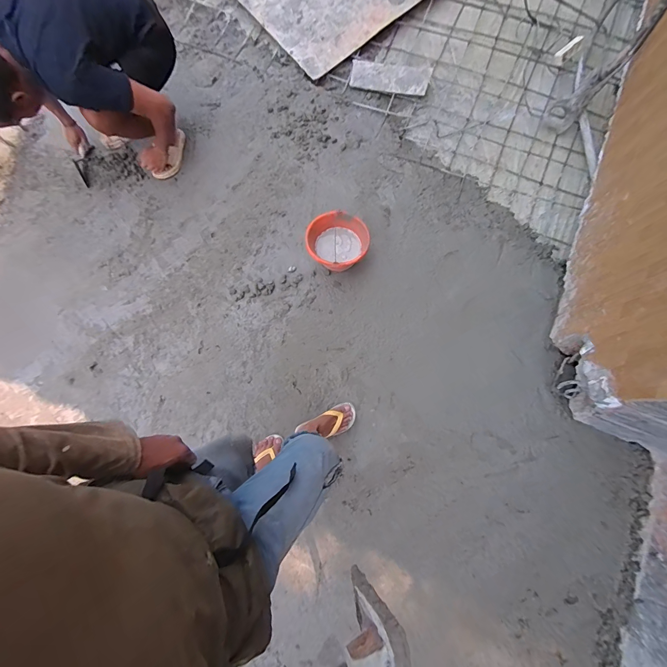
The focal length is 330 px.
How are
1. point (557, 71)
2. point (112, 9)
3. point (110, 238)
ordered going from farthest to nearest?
point (557, 71)
point (110, 238)
point (112, 9)

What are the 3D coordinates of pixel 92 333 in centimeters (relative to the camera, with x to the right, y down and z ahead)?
(-110.1, -0.1, 150.8)

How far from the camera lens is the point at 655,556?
1211mm

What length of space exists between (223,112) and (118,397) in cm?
154.9

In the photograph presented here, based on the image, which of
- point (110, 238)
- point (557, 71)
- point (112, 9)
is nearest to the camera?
point (112, 9)

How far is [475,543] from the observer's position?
126.7 cm

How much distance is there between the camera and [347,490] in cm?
130.4

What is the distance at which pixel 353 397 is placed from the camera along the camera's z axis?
1376 mm

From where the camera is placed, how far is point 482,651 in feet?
3.898

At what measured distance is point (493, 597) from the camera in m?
1.228

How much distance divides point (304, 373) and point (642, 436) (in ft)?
4.057

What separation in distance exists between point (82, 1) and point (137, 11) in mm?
193

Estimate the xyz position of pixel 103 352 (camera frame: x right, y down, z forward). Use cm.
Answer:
(-103.4, 8.7, 148.3)

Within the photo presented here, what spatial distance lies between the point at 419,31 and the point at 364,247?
1.542 metres

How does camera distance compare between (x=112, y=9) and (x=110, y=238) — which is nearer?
(x=112, y=9)

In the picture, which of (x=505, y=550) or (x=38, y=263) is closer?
(x=505, y=550)

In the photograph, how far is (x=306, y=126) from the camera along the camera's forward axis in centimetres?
173.6

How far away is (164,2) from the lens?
6.504 feet

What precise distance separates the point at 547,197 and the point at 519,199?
0.442 ft

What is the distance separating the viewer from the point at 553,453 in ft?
4.315

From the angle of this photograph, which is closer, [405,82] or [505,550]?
[505,550]

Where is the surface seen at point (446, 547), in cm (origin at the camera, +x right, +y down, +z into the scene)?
(43.4, 82.5, 127.1)

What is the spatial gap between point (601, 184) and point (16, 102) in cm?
223.4
